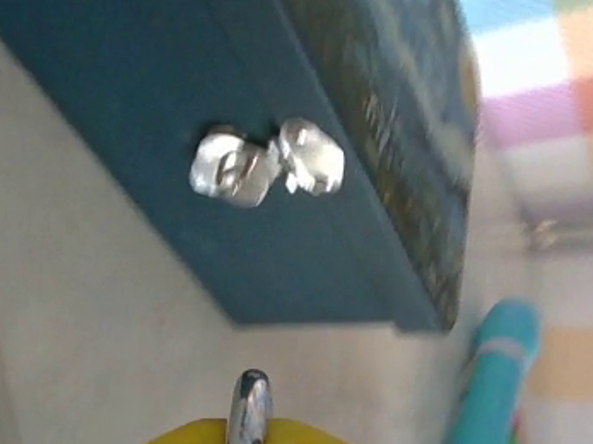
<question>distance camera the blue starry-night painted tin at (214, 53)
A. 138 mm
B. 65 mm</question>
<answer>A</answer>
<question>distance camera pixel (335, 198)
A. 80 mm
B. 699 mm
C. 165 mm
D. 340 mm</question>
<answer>C</answer>
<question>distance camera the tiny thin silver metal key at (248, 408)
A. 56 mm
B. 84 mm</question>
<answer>B</answer>
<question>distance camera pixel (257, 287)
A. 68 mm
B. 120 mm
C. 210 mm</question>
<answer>C</answer>
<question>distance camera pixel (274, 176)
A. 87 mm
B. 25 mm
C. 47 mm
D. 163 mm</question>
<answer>D</answer>
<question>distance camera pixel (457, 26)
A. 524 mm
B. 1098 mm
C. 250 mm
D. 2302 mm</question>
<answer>C</answer>
